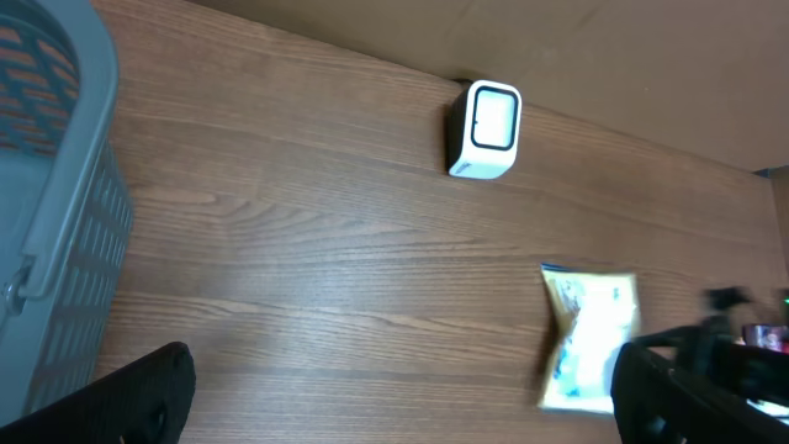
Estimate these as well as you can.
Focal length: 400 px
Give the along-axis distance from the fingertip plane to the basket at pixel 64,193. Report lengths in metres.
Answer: Around 0.110 metres to go.
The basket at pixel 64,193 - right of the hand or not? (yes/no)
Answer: no
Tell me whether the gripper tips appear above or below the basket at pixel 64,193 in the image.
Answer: In the image, the gripper tips are below the basket at pixel 64,193.
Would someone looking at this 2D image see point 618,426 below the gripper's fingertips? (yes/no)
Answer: Yes.
